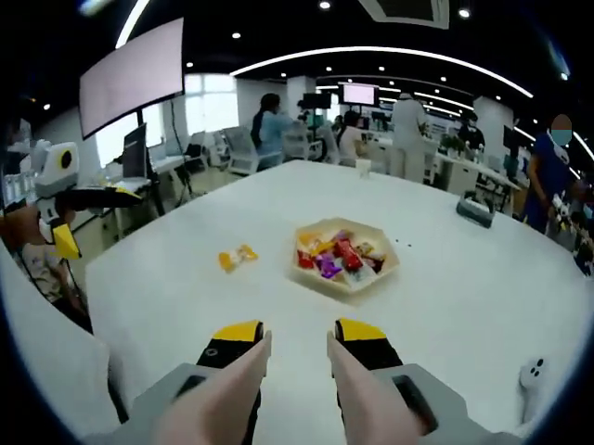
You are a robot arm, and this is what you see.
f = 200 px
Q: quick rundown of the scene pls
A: A gripper with yellow-tipped fingers faces a big white table in an open office. There's a shallow tray of colourful wrapped snacks near the middle, plus one wrapped piece lying on the table beside it. People, desks and screens fill the background.
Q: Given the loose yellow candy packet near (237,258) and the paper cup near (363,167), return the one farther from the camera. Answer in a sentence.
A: The farther one is the paper cup.
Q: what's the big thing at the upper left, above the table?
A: It's a large flat display screen on a stand.
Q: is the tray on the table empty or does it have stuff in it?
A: It has stuff in it, a pile of colourful wrapped pieces.
